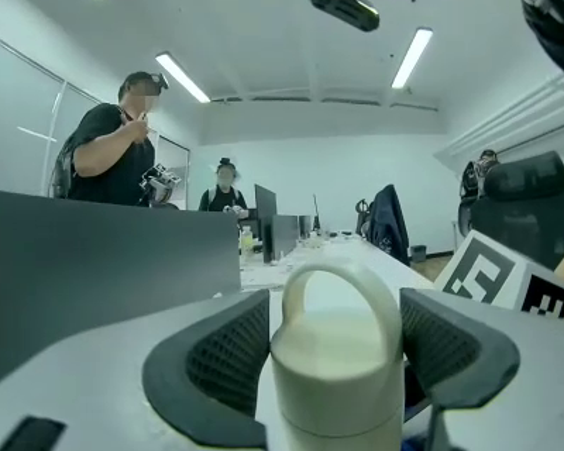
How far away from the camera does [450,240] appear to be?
3231 mm

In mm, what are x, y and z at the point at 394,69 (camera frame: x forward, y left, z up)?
(2499, -1709, 2503)

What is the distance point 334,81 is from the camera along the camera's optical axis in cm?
308.3

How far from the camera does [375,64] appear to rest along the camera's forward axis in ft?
8.12

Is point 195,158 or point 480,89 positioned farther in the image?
point 195,158

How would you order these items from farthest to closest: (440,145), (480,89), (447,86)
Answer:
(440,145), (447,86), (480,89)

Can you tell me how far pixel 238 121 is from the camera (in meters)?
3.96

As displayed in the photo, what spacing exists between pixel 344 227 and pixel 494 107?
3189 mm

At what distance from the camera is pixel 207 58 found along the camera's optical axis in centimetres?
275.5

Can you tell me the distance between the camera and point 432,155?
10.677ft

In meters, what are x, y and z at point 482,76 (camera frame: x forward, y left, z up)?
(1.792, -2.986, 2.233)

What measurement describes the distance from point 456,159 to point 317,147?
2710 millimetres

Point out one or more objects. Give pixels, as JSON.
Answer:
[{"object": "bottle", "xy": [329, 398]}]

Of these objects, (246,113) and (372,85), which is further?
(246,113)

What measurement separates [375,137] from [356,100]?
881mm

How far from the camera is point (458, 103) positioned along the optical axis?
2524 millimetres

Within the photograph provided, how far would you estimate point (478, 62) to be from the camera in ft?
5.73

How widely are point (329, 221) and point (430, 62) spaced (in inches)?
125.90
